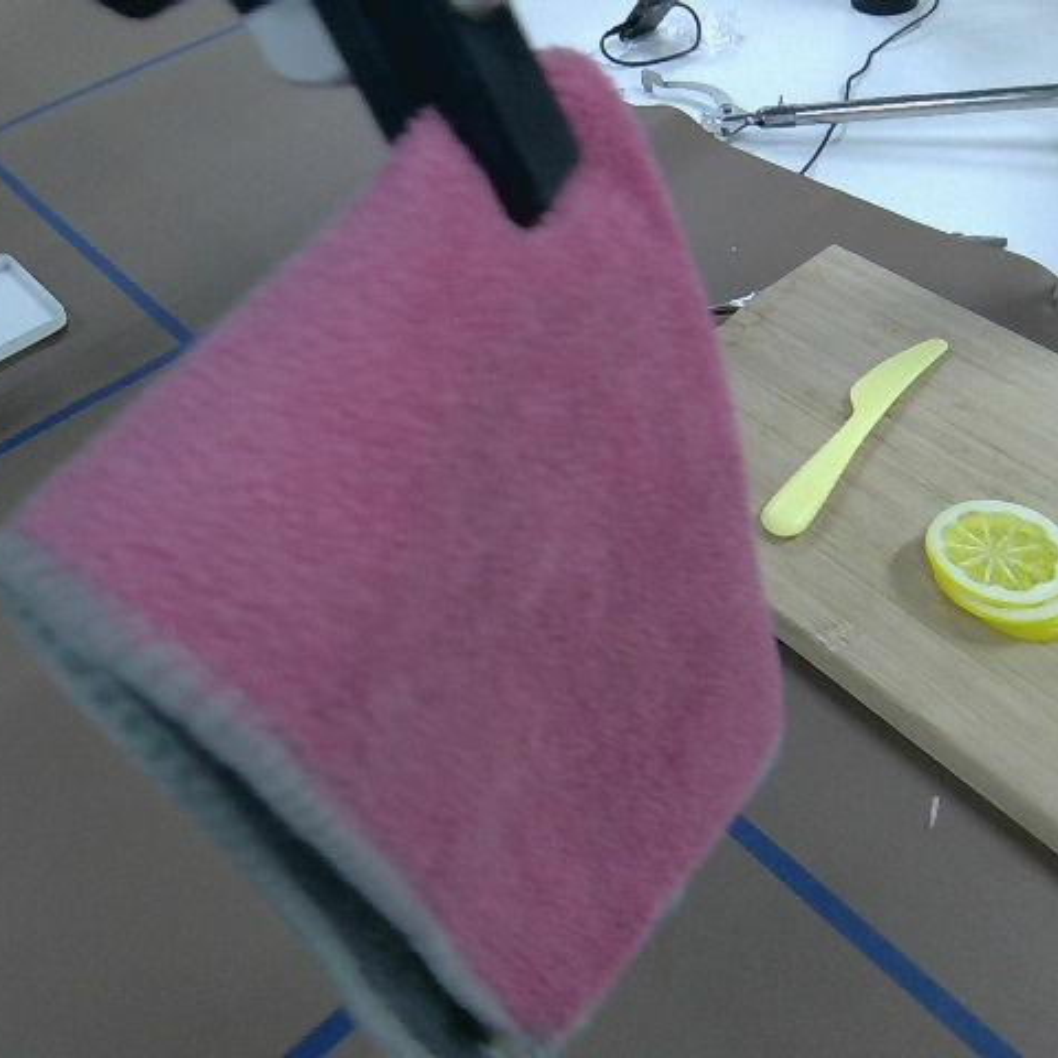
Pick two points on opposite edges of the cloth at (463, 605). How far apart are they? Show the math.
Physical size ≈ 11.4 cm
Edge pixels: (225, 840), (718, 357)
Size in pixels = √((718 − 225)² + (840 − 357)²) = 690 px
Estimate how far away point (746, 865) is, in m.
0.40
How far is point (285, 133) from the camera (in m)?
0.83
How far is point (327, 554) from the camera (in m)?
0.14
